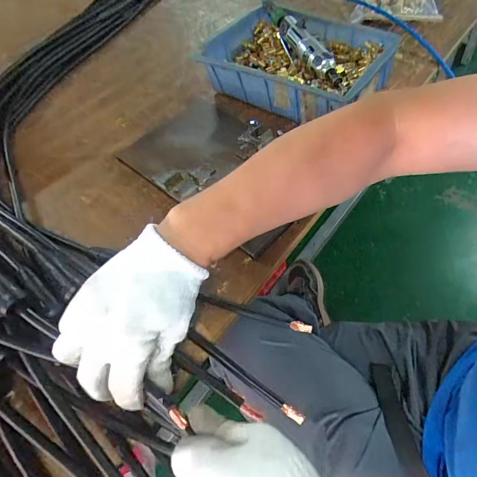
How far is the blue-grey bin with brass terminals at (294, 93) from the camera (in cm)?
62.5
